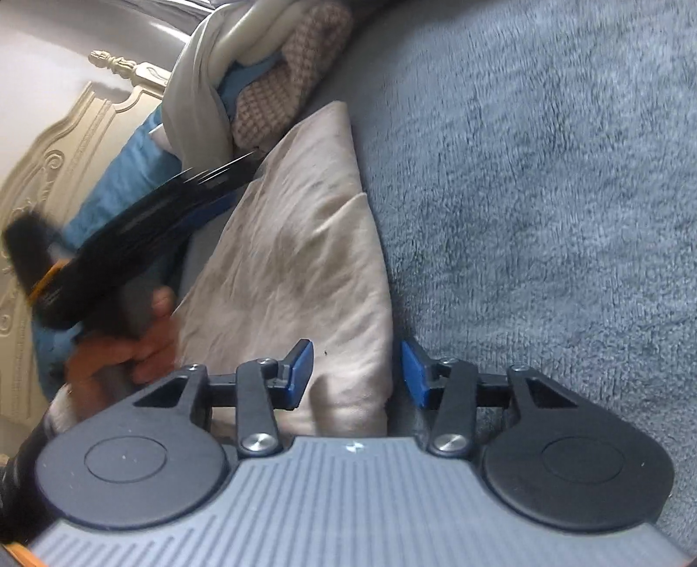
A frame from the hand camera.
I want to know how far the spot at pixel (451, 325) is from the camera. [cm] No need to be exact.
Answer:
13cm
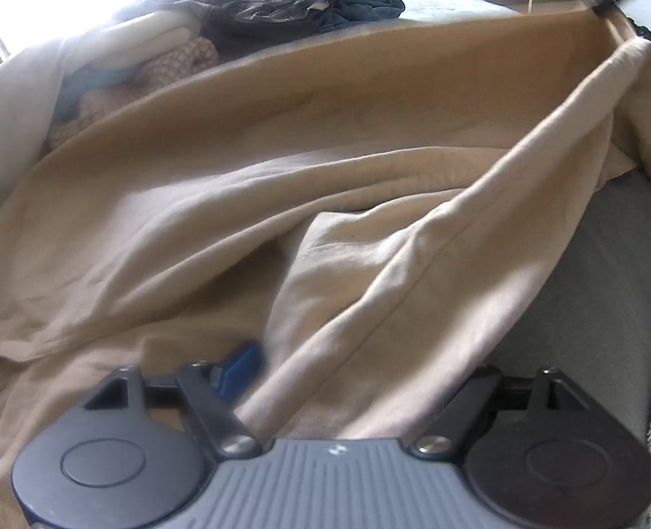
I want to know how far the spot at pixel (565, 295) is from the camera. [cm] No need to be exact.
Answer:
15cm
